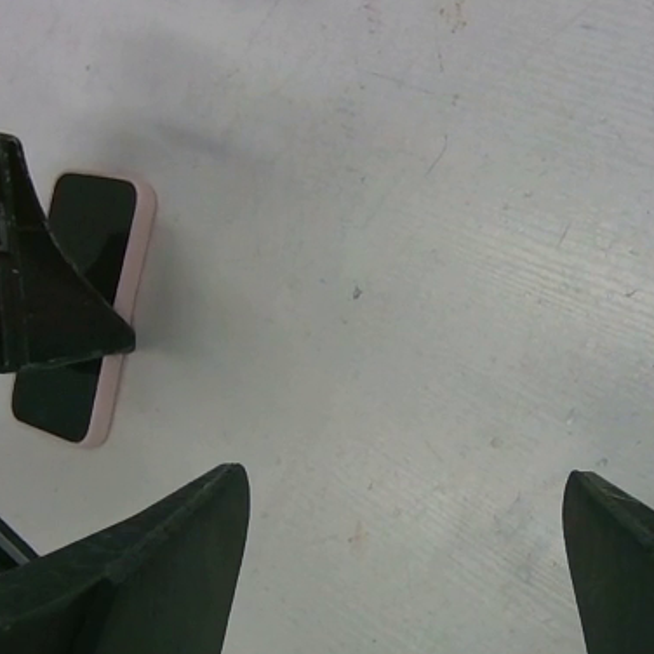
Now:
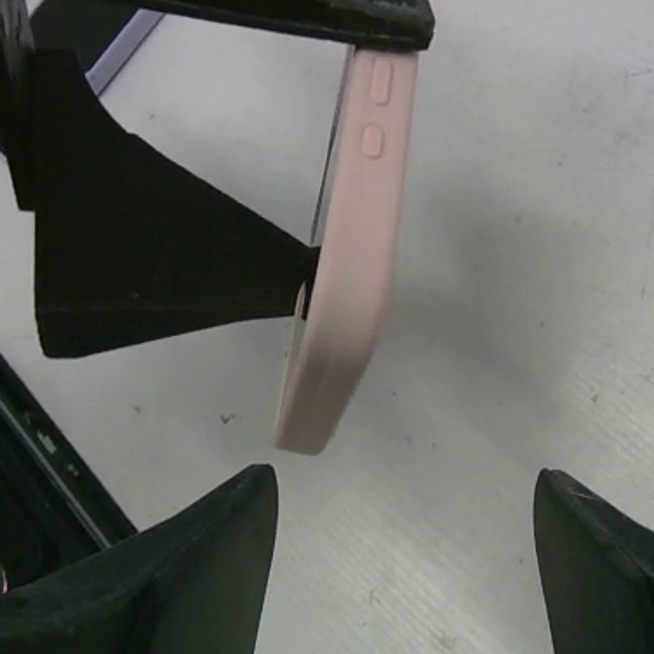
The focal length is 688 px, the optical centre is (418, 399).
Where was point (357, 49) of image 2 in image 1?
moved
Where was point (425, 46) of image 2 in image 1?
moved
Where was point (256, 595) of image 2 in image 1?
on the gripper
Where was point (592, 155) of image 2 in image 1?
[212, 154]
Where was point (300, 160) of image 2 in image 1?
hidden
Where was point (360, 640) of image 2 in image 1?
hidden
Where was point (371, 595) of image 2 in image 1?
hidden
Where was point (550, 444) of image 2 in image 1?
[223, 389]
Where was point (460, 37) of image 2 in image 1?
[116, 82]
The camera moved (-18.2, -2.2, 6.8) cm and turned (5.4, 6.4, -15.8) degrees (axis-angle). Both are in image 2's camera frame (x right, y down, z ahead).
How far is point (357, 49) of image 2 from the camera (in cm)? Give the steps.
Same point in image 1: it moved, so can't triangulate
Estimated depth ≈ 12.5 cm
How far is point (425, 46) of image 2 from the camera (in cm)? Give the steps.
Same point in image 1: it moved, so can't triangulate
Estimated depth ≈ 12.6 cm
